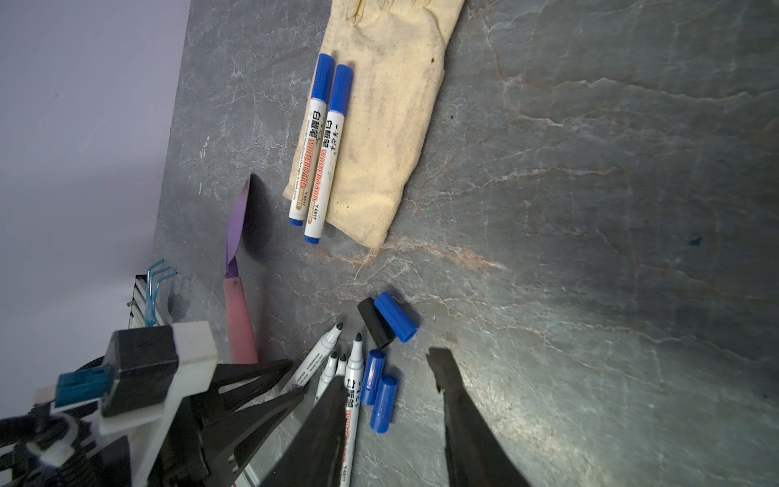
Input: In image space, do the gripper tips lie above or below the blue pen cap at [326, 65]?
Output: below
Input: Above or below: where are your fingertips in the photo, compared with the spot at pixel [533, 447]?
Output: above
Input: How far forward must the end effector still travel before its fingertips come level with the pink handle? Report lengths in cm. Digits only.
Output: 13.9
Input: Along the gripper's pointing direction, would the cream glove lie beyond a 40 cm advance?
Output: no
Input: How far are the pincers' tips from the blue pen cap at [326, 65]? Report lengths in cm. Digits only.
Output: 23.2
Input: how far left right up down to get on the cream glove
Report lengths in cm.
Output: left 0.2 / up 11.8
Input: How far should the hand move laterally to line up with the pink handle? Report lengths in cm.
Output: left 15.1
